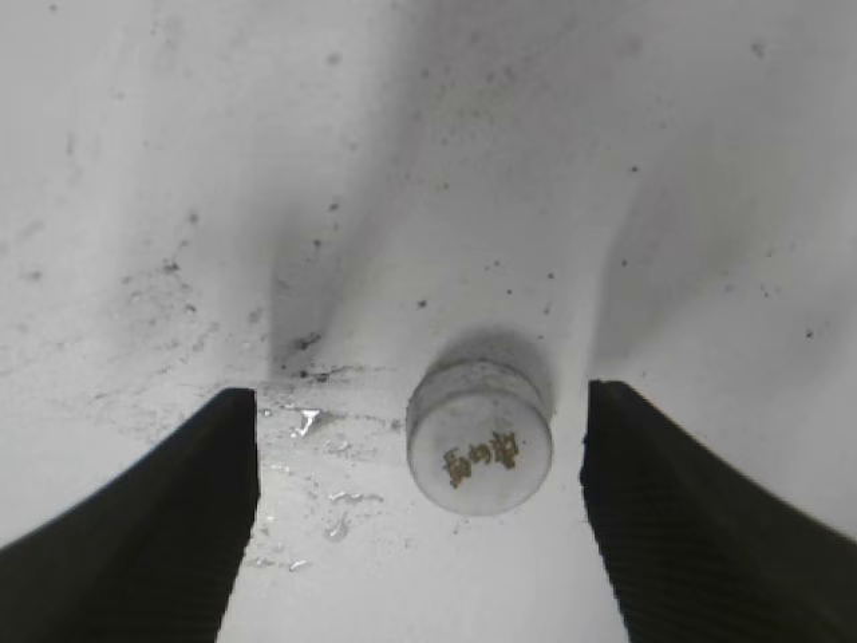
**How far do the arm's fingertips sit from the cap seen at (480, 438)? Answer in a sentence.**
Distance from the claw tips to the cap seen at (480, 438) is estimated at 11mm.

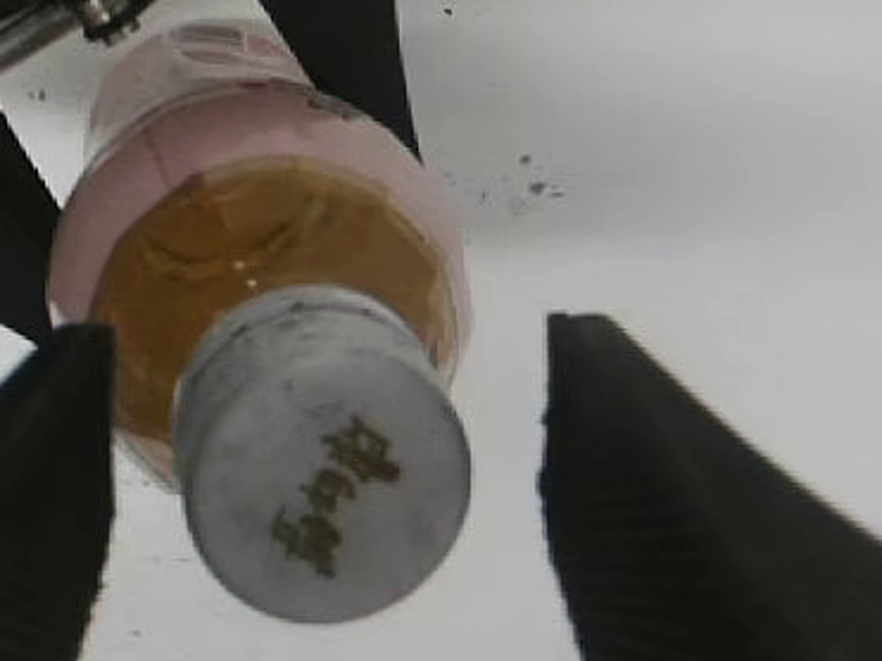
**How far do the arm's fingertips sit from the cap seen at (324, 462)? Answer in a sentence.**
Distance from the claw tips to the cap seen at (324, 462) is estimated at 15mm.

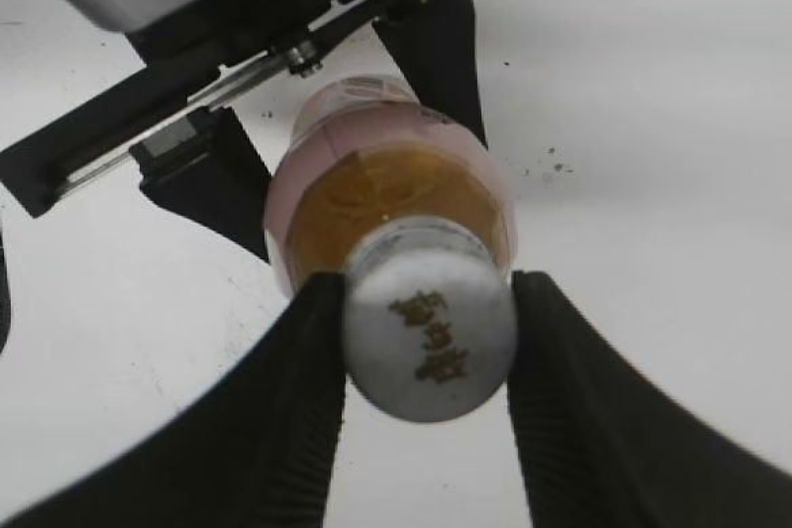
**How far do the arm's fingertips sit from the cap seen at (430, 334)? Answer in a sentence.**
Distance from the claw tips to the cap seen at (430, 334) is estimated at 22mm.

